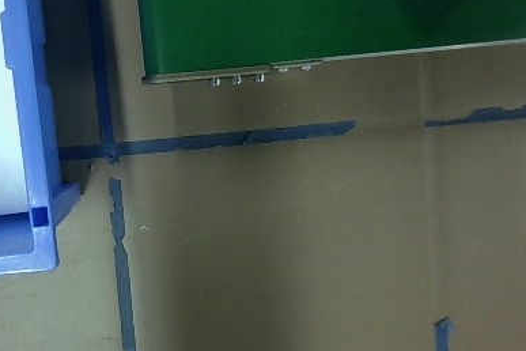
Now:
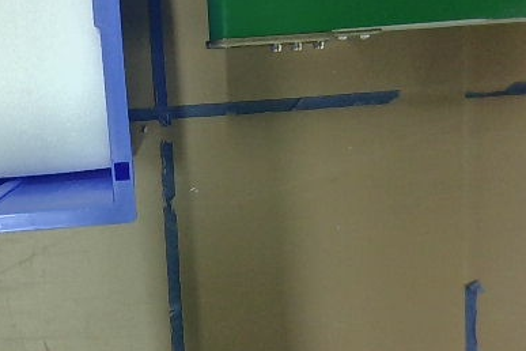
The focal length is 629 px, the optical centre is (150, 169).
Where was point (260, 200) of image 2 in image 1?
[213, 238]
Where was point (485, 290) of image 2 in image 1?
[457, 327]
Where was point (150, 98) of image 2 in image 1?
[95, 135]
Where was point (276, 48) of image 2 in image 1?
[214, 82]
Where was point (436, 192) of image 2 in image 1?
[398, 225]
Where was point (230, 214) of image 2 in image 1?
[182, 252]
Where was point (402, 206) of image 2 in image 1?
[363, 240]
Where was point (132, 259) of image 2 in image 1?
[82, 301]
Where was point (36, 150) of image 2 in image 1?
out of view
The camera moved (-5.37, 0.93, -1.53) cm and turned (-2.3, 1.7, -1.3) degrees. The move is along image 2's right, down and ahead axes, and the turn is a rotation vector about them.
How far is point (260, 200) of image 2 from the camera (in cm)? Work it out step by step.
Same point in image 1: (213, 238)
Lens distortion: small
With the camera's turn undone = (213, 238) rotated by (2.3, -1.7, 1.3) degrees = (193, 214)
Disparity in x = 193 − 260 = -67 px
Pixels from centre = 193 − 150 = 43 px
Depth = (focal length × move right − pixels from centre × move ahead) / disparity = (629 × (-5.37) − 43 × (-1.53)) / (-67) = (-3377.73 − (-65.79)) / (-67) = -3311.94 / (-67) = 49.4 cm
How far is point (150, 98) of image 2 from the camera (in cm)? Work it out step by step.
Same point in image 1: (95, 135)
Lens distortion: small
With the camera's turn undone = (95, 135) rotated by (2.3, -1.7, 1.3) degrees = (77, 108)
Disparity in x = 77 − 150 = -73 px
Pixels from centre = 77 − 150 = -73 px
Depth = (focal length × move right − pixels from centre × move ahead) / disparity = (629 × (-5.37) − (-73) × (-1.53)) / (-73) = (-3377.73 − 111.69) / (-73) = -3489.42 / (-73) = 47.8 cm
